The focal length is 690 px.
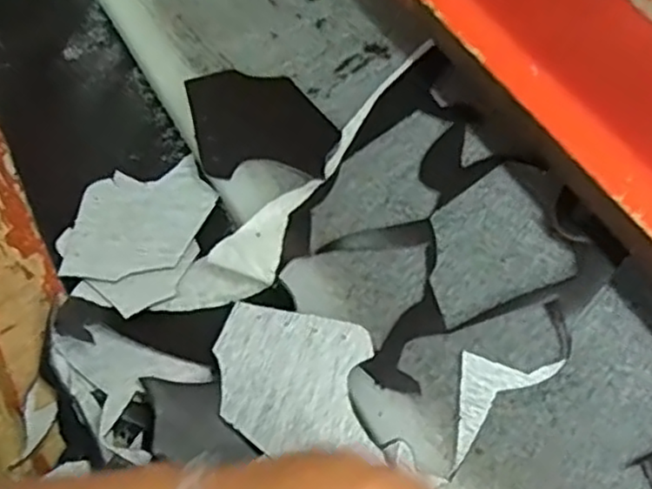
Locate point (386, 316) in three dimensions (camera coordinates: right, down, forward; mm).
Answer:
(40, 49, 464)

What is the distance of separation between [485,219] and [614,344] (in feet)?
0.386

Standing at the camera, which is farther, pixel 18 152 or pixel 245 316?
pixel 18 152

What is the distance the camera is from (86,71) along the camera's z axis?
618 millimetres

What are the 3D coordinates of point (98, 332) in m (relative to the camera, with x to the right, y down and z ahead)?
(-0.157, 0.061, 0.458)

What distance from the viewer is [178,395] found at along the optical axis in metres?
0.428

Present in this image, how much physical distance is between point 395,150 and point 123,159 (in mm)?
223

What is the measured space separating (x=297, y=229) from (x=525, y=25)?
19.5 centimetres

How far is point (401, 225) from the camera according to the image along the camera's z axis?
493mm

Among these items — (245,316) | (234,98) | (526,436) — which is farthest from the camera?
(234,98)

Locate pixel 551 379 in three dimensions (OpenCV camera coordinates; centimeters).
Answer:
(14.0, 8.6, 43.8)

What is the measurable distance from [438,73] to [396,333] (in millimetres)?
219

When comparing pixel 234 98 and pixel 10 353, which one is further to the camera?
pixel 234 98

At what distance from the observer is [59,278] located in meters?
0.490

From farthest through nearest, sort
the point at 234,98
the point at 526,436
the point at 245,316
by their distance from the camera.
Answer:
the point at 234,98, the point at 245,316, the point at 526,436

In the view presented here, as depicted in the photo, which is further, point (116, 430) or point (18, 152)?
point (18, 152)

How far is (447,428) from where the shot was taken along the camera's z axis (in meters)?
0.423

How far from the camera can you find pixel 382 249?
0.485 m

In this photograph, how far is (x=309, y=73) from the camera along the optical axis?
0.569 m

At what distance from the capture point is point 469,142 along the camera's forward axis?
0.528 meters

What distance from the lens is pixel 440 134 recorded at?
0.538 metres

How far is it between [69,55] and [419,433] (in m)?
0.457

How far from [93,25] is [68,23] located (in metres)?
0.023
